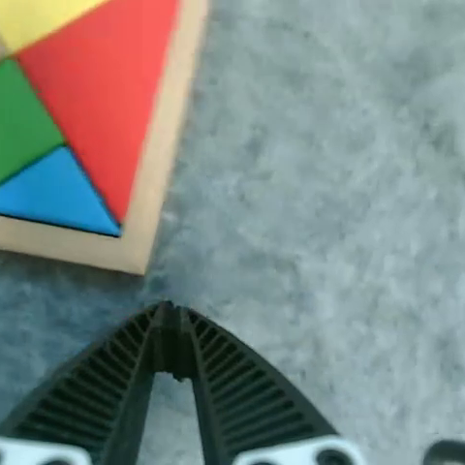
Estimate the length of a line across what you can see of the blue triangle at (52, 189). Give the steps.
Actual size ≈ 2.4 cm
Edges: (46, 222), (60, 147)
Apparent size = √((60 − 46)² + (222 − 147)²) = 76 px
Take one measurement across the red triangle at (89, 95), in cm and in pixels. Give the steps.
Actual size ≈ 4.1 cm
Edges: (29, 80), (151, 111)
Apparent size = √((151 − 29)² + (111 − 80)²) = 126 px
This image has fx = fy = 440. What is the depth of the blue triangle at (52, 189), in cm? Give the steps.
Depth = focal length × actual size / apparent size = 440 × 2.4 / 76 = 13.9 cm
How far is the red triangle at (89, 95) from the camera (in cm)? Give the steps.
Depth = focal length × actual size / apparent size = 440 × 4.1 / 126 = 14.3 cm
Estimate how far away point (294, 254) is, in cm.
14.1
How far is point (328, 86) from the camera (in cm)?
15.3
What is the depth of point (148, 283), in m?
0.14
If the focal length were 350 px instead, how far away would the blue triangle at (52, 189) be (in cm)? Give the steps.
Depth = focal length × actual size / apparent size = 350 × 2.4 / 76 = 11.1 cm
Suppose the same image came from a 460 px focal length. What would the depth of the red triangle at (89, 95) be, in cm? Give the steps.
Depth = focal length × actual size / apparent size = 460 × 4.1 / 126 = 15.0 cm
